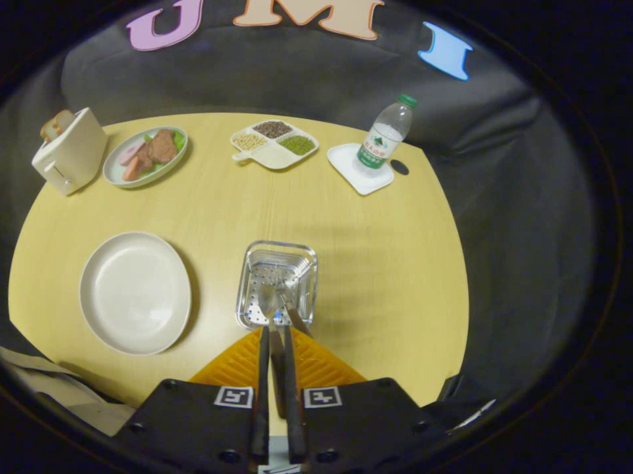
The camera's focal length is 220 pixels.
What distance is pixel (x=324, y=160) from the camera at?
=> Roughly 43.7cm.
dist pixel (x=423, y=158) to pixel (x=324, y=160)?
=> Roughly 32.4cm.
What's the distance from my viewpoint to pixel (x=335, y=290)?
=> Roughly 32.5cm.
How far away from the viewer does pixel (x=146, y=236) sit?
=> Roughly 25.1cm.
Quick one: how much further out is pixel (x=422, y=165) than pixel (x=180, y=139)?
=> Roughly 15.7cm.
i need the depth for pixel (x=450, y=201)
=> Roughly 67.2cm.
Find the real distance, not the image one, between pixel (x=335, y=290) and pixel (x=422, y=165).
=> Roughly 45.9cm.
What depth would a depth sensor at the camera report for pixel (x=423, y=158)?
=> Roughly 53.8cm.
